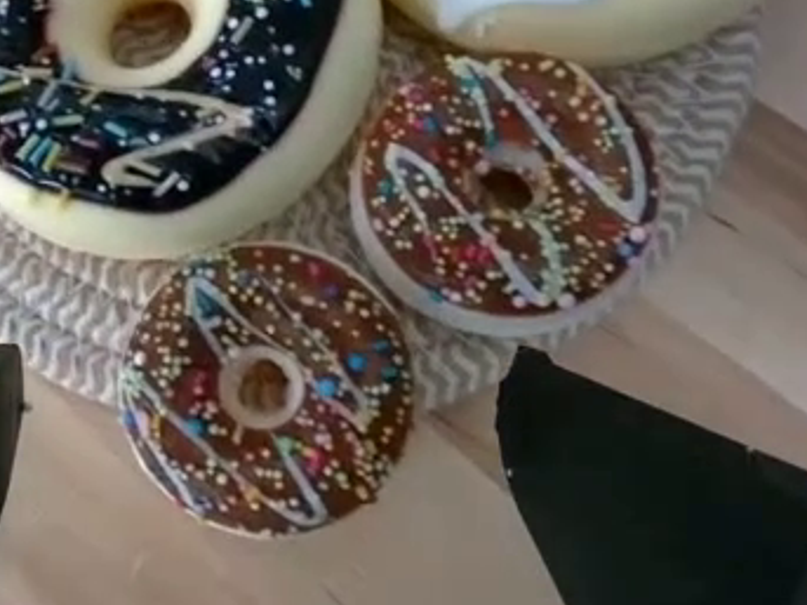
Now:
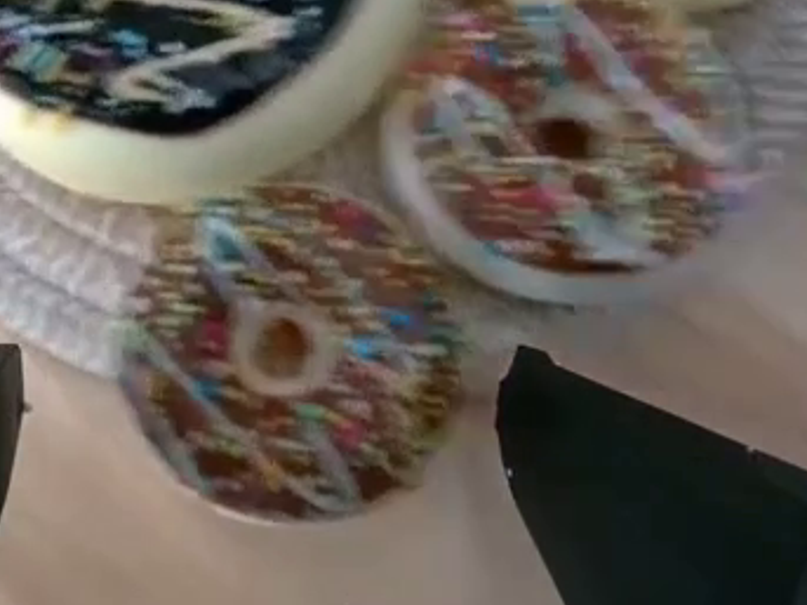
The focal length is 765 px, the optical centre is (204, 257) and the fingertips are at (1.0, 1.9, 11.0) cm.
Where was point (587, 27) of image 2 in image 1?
[511, 95]
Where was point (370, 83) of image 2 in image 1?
[328, 154]
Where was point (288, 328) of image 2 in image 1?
[263, 373]
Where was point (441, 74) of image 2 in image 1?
[387, 142]
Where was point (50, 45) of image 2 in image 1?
[46, 138]
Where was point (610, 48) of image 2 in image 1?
[531, 113]
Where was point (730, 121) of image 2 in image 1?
[630, 178]
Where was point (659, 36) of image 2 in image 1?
[573, 102]
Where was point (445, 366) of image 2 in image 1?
[393, 401]
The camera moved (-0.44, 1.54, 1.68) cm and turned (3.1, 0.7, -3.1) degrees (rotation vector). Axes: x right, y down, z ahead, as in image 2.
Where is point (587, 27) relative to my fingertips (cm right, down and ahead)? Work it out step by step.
Match in image 1: (511, 95)
Lens distortion: small
Corrected for the turn = (511, 95) rotated by (-3.1, -0.7, 3.1) degrees = (504, 155)
Disparity in y = 155 - 27 = 128 px
Pixels from centre = 155 - 257 = -102 px
Depth = (focal length * move down - pixels from centre * move ahead) / disparity = (765 * 1.54 - (-102) * 1.68) / 128 = (1178.1 - (-171.36)) / 128 = 1349.46 / 128 = 10.5 cm
Right of the camera = (x - centre x) * depth / focal length = (587 - 204) * 10.5 / 765 = 5.3 cm
Down from the camera = (y - centre y) * depth / focal length = (27 - 257) * 10.5 / 765 = -3.2 cm
From the fingertips = (right, down, depth) - fingertips = (5.3, -3.2, 10.5) - (1.0, 1.9, 11.0) = (4.3, -5.1, -0.5) cm
Is that point where the fingertips would close? no
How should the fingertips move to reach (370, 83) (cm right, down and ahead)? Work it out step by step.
Match in image 1: (328, 154)
Lens distortion: small
Corrected for the turn = (328, 154) rotated by (-3.1, -0.7, 3.1) degrees = (322, 203)
Disparity in y = 203 - 83 = 120 px
Pixels from centre = 203 - 257 = -54 px
Depth = (focal length * move down - pixels from centre * move ahead) / disparity = (765 * 1.54 - (-54) * 1.68) / 120 = (1178.1 - (-90.72)) / 120 = 1268.82 / 120 = 10.6 cm
Right of the camera = (x - centre x) * depth / focal length = (370 - 204) * 10.6 / 765 = 2.3 cm
Down from the camera = (y - centre y) * depth / focal length = (83 - 257) * 10.6 / 765 = -2.4 cm
From the fingertips = (right, down, depth) - fingertips = (2.3, -2.4, 10.6) - (1.0, 1.9, 11.0) = (1.3, -4.3, -0.4) cm
Is that point where the fingertips would close? no
